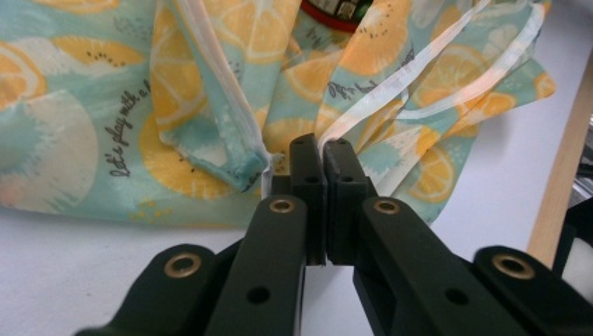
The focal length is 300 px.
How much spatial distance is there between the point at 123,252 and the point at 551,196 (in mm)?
225

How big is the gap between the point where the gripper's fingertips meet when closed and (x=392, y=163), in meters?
0.034

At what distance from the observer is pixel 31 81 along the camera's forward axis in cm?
9.8

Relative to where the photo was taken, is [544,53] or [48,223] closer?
[48,223]

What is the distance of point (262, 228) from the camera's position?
0.068 m

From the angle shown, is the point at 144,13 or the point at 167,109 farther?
the point at 144,13

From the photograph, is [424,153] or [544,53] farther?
[544,53]

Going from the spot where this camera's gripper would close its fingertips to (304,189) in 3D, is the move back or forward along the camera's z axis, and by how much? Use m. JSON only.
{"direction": "back", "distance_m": 0.028}

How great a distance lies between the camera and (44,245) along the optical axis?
0.328 ft

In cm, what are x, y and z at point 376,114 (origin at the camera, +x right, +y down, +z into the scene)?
(3.4, -2.3, 12.9)

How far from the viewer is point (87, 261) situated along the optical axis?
10.2 centimetres

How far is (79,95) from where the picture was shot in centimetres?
10.2

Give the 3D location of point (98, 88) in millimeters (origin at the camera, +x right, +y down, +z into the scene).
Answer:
(-71, -28, 107)

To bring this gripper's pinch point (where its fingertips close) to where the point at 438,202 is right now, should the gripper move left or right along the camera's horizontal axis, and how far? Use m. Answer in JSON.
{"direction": "right", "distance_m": 0.052}

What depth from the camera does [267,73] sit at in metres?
0.116

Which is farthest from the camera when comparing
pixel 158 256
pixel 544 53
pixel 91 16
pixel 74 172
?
pixel 544 53

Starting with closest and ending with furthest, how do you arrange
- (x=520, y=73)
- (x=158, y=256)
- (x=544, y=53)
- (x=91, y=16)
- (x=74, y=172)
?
(x=158, y=256), (x=74, y=172), (x=91, y=16), (x=520, y=73), (x=544, y=53)

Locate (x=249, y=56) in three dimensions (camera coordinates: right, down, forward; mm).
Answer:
(-19, -44, 121)

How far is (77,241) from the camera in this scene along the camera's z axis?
0.339 feet

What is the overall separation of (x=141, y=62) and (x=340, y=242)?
0.348 ft

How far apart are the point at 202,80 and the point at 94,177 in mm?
47

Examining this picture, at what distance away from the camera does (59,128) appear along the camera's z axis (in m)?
0.095

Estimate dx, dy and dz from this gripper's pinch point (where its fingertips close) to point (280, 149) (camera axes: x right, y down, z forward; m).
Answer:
(-0.016, -0.009, 0.008)

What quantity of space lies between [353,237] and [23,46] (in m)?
0.130

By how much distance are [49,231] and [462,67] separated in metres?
0.181

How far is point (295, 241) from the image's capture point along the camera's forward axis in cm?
6.4

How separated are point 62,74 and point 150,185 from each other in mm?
50
